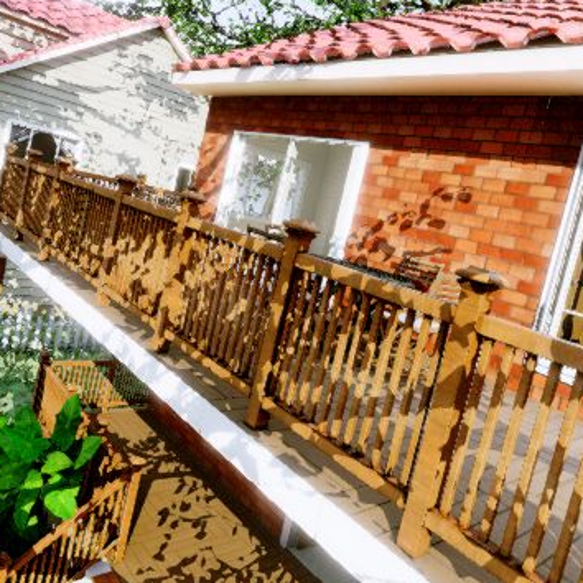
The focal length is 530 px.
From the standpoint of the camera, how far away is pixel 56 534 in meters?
5.54

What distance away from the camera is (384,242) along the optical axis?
19.6 ft

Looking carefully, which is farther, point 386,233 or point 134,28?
point 134,28

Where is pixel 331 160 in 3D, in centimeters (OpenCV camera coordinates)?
(87, -279, 1087)

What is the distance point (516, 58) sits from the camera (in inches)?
165

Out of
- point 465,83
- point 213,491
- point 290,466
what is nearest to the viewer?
point 290,466

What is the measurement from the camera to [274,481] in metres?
2.57

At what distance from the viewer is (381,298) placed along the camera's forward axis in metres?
2.25

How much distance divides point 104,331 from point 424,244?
3273 millimetres

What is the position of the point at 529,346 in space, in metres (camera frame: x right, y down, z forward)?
(0.80, 0.18, 1.73)

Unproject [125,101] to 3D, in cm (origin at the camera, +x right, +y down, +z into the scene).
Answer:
(-501, -588, 1605)

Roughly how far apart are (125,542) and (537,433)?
5.89 meters

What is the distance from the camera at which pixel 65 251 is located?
208 inches

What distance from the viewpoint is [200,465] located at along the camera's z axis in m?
8.39

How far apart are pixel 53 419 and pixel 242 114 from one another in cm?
536

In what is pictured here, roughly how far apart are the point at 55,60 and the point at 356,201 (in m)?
12.3

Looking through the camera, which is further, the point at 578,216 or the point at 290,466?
the point at 578,216

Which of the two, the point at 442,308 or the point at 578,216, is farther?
the point at 578,216

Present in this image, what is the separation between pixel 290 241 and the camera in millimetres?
2682

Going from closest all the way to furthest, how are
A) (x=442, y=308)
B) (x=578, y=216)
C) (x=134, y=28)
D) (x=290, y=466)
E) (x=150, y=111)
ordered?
(x=442, y=308), (x=290, y=466), (x=578, y=216), (x=134, y=28), (x=150, y=111)

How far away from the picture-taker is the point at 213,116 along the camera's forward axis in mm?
9000

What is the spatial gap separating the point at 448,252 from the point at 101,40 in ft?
44.8

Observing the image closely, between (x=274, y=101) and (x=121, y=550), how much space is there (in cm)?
609
